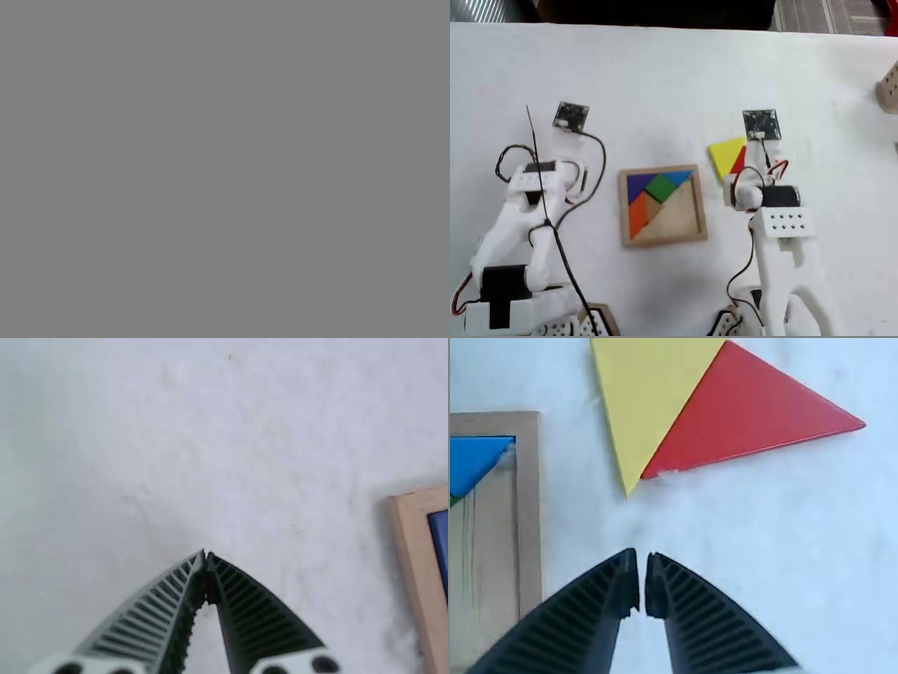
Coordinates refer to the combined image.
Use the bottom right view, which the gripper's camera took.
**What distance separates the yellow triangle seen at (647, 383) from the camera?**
around 17.8 centimeters

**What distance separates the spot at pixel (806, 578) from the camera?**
around 18.9 centimeters

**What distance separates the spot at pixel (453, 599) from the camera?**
around 18.1 centimeters

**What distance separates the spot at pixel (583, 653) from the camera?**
around 9.1 centimeters

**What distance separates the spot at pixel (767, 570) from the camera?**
around 18.8 centimeters

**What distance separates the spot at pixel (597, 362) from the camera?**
around 18.0 centimeters

